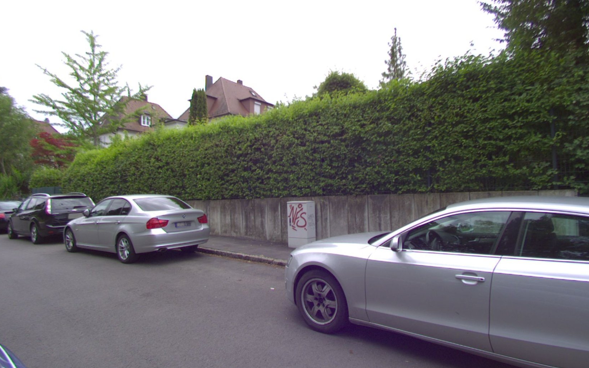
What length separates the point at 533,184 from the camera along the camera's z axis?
6.51 meters

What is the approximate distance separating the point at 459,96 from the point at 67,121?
30.6 metres

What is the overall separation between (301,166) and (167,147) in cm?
609

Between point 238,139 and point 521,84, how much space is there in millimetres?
7126

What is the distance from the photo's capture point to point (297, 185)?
28.7 ft

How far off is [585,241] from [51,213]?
40.6 feet

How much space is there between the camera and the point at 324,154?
820 cm

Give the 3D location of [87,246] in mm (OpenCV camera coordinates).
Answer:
(-4938, 1448, 8516)

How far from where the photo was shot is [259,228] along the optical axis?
9.59 metres

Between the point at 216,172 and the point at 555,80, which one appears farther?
the point at 216,172

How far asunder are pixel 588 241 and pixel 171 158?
11.7 meters

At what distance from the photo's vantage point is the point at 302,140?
8814mm

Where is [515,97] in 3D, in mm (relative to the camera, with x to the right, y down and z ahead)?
(3692, -1405, 5967)

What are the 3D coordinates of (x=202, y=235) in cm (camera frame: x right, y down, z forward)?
(-204, 113, 795)

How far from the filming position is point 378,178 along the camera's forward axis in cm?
735

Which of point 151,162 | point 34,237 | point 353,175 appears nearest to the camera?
point 353,175

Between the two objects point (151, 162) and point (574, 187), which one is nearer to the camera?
point (574, 187)

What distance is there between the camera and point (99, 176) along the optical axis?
15.6m

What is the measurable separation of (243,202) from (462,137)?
5.83 m

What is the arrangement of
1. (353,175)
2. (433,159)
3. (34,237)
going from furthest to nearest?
(34,237)
(353,175)
(433,159)

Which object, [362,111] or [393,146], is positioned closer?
[393,146]

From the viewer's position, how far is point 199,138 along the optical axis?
11793 millimetres

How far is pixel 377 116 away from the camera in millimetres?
7597
